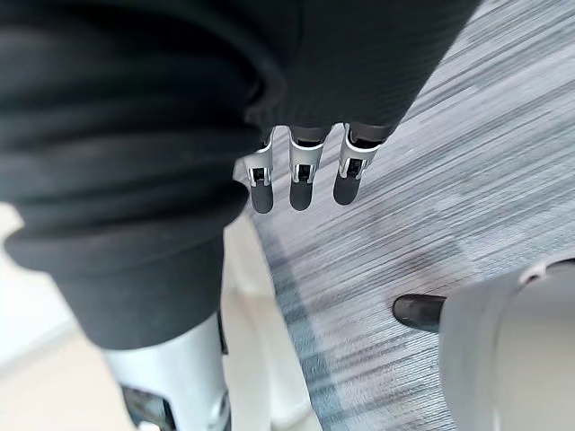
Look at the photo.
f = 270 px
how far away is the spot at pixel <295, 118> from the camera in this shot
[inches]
3.0 in
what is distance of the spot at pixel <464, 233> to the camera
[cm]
54.7 cm
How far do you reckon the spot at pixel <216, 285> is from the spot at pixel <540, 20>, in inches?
36.0 in
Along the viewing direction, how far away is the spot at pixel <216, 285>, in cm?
6.6 cm
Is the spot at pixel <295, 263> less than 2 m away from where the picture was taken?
yes
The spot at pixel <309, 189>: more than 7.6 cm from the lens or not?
yes
